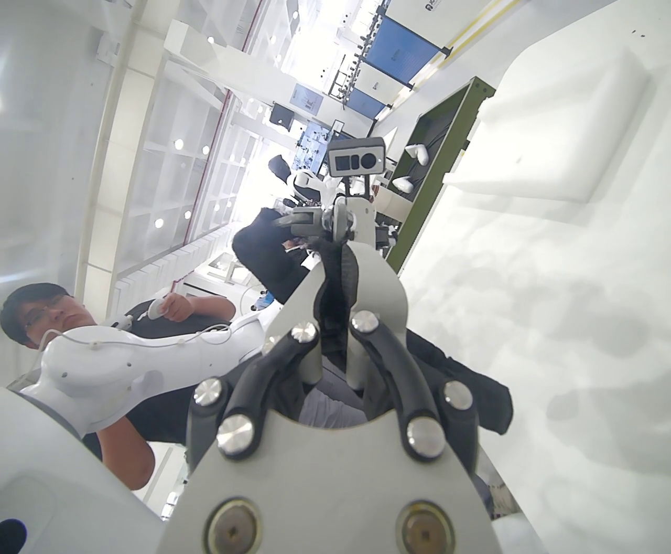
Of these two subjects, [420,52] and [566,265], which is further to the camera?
[420,52]

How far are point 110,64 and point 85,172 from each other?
159.2cm

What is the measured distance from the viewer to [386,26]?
3127mm

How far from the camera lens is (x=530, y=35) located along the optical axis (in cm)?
173.2

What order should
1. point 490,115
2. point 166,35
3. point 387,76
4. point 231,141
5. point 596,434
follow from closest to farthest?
point 596,434 < point 490,115 < point 166,35 < point 387,76 < point 231,141

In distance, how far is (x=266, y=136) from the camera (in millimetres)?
5825

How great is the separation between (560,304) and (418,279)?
0.934ft

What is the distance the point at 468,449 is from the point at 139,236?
604.8 centimetres

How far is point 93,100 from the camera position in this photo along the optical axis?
10.597ft

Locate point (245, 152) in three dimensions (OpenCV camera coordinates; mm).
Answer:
(-2193, -2814, 6110)

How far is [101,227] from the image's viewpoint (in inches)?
146.94

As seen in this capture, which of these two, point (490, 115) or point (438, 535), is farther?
point (490, 115)

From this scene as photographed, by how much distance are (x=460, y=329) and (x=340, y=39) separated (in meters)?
7.014

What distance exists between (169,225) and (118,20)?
11.881 feet

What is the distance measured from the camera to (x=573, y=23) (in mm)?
350

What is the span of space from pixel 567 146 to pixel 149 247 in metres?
6.427

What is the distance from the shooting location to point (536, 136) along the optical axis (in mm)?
344

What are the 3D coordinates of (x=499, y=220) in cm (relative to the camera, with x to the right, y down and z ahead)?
(25.3, -7.1, 37.7)

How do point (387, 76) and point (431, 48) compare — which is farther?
point (387, 76)

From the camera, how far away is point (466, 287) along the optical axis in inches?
15.44

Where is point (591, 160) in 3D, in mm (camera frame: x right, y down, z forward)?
(270, -112, 244)

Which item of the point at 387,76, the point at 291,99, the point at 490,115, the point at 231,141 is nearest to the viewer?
the point at 490,115

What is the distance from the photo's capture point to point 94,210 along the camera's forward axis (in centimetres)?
364.9
